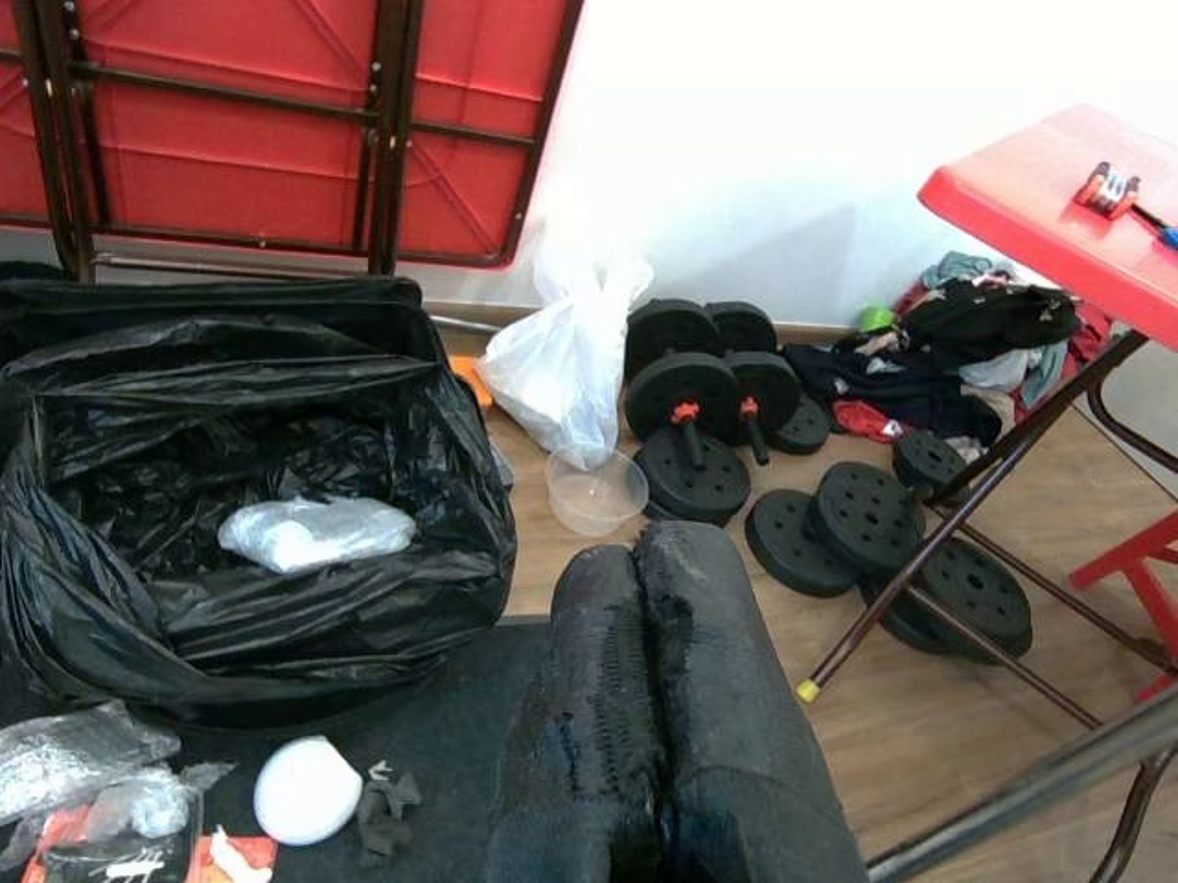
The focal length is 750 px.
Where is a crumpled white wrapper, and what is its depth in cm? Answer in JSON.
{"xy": [313, 532], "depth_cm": 81.9}
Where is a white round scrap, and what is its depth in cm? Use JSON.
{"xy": [306, 786], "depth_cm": 76.2}
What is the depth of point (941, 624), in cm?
119.3
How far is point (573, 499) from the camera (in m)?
1.228
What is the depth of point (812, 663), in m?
1.147
